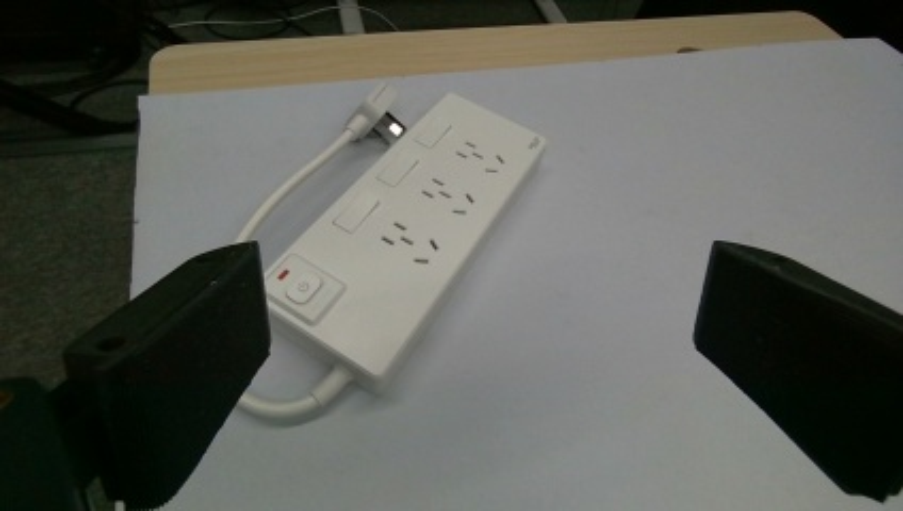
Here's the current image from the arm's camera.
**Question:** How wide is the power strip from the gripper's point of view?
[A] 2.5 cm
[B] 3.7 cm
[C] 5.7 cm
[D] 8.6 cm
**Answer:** D

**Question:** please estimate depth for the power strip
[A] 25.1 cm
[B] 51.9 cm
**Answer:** A

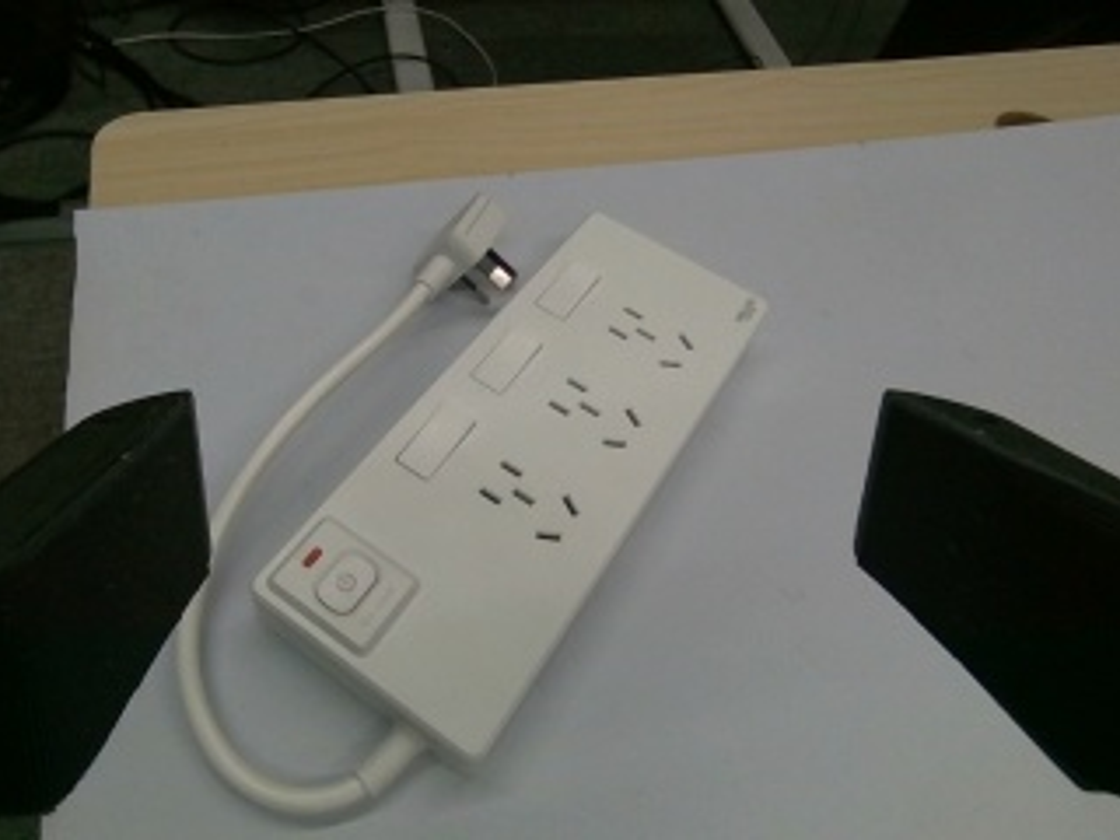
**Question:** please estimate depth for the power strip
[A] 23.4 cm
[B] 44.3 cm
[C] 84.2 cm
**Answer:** A

